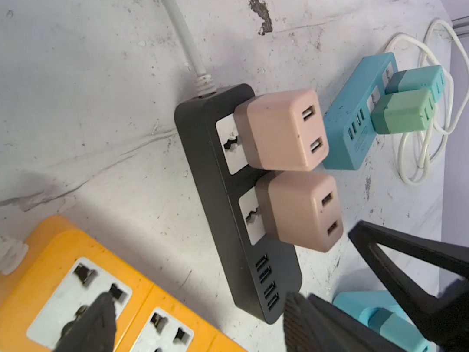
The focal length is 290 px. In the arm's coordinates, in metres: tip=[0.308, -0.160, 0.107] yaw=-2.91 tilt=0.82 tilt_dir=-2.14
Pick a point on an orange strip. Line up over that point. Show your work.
Orange strip: at (65, 243)
Spot straight below the gripper: (124, 262)
Error right in the picture ≈ -0.027 m
Error up in the picture ≈ 0.012 m
Picture right, in the arm's axes = (cos(yaw), sin(yaw)) = (cos(-2.91), sin(-2.91)) = (-0.973, -0.230)
Picture up, in the arm's axes = (-sin(yaw), cos(yaw)) = (0.230, -0.973)
Move = error right × picture right + error up × picture up = -0.027 × (-0.973, -0.230) + 0.012 × (0.230, -0.973) = (0.029, -0.005) m
Target = tip + move = (0.308, -0.160) + (0.029, -0.005) = (0.337, -0.165) m
Length of the move = √(0.029² + (-0.005)²) = 0.029 m
Lined up before the move (within 0.02 m)? 0.029 ≥ 0.02, so no
